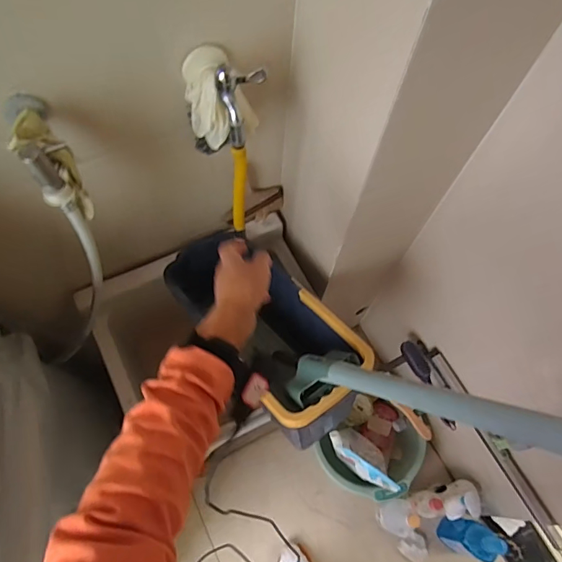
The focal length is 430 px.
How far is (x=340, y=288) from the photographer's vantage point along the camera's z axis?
1.270 m

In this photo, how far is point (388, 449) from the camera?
124.6cm

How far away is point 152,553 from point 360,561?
1085 mm

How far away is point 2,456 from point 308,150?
0.635 meters

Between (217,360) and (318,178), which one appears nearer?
(217,360)

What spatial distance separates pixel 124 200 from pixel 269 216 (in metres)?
0.313

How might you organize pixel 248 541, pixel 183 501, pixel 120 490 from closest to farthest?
pixel 120 490 → pixel 183 501 → pixel 248 541

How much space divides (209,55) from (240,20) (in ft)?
1.223

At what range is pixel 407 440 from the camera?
3.993ft

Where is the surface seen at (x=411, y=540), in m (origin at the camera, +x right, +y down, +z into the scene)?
(0.353, 0.703, 1.163)

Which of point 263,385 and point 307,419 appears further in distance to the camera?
point 307,419

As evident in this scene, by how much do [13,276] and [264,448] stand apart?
0.778m

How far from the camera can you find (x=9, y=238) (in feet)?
2.569

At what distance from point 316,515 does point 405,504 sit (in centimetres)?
26.0

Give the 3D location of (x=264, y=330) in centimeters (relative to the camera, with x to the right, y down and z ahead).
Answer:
(-3.7, 11.0, 95.3)

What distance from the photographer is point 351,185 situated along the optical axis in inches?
26.28

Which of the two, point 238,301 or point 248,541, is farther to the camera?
point 248,541

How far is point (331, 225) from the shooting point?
2.541 feet

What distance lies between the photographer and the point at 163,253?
3.191ft

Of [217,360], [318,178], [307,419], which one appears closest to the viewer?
[217,360]

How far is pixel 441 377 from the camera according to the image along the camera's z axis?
104.3cm

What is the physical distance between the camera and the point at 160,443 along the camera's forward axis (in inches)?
12.74

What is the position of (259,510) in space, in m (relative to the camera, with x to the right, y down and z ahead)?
(-0.057, 0.618, 1.148)
